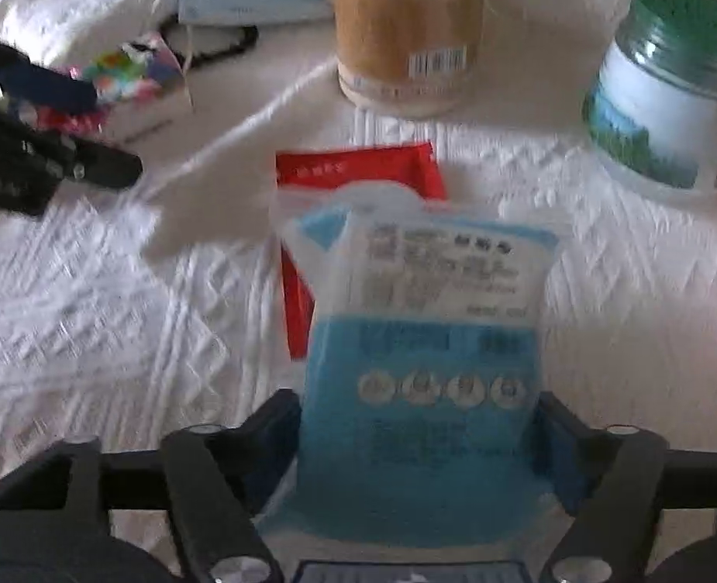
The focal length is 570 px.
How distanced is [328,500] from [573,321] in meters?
0.129

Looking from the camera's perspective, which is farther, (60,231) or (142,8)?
(142,8)

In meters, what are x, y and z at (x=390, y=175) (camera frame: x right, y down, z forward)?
(0.013, -0.050, 0.248)

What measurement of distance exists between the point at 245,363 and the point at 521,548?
106mm

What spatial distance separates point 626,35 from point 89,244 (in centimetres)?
24.3

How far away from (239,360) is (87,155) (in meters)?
0.101

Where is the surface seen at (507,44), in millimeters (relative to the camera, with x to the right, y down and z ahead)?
(87, -147, 319)

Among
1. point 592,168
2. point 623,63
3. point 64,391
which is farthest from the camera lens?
point 592,168

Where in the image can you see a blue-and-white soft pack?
[422, 339]

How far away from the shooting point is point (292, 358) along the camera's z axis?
0.197 meters

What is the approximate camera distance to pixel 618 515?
0.212ft

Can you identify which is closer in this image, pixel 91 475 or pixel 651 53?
pixel 91 475

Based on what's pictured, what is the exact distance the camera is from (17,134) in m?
0.177

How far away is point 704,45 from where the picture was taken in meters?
0.184

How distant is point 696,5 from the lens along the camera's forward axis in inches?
7.89

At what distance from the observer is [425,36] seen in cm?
24.2

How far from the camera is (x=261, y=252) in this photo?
0.740 feet

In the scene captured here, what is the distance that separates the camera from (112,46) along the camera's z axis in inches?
11.68
